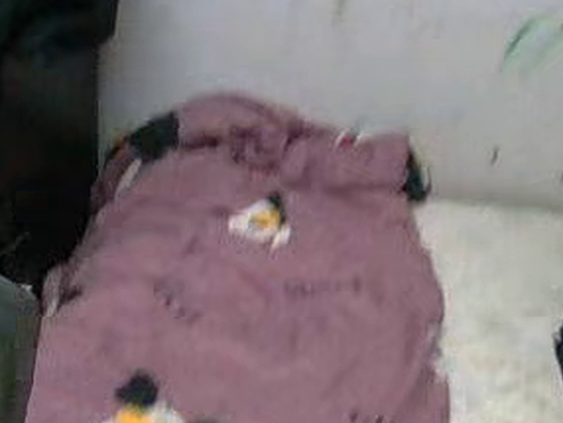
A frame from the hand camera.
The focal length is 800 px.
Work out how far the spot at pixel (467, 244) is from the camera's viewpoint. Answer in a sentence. The camera is 1220 millimeters from the spot at pixel (467, 244).
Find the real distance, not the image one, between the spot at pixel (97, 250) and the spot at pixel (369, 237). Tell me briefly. Close to 370 millimeters.
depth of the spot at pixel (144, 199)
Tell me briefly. 1169 millimeters.
